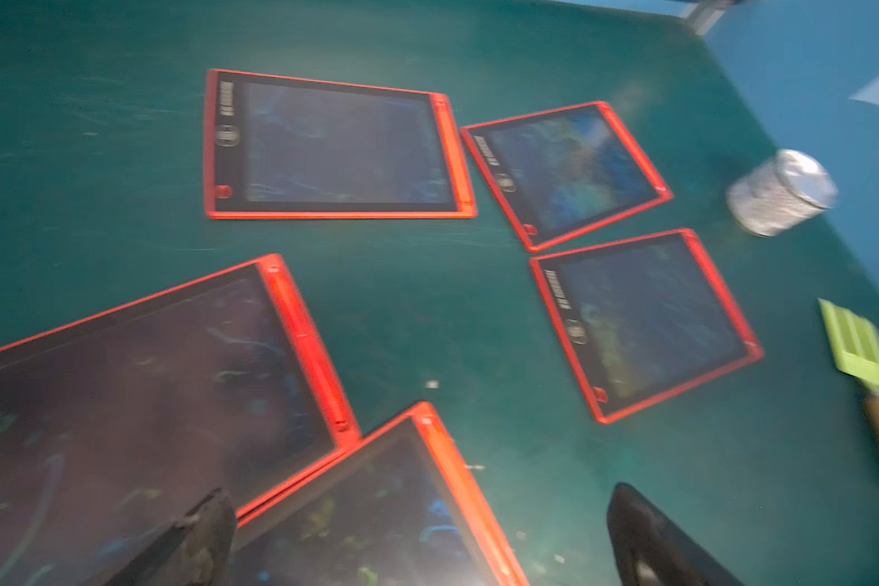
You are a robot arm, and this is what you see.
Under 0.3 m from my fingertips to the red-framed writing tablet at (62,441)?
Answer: Yes
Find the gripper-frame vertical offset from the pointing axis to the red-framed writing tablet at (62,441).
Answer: 0.078 m down
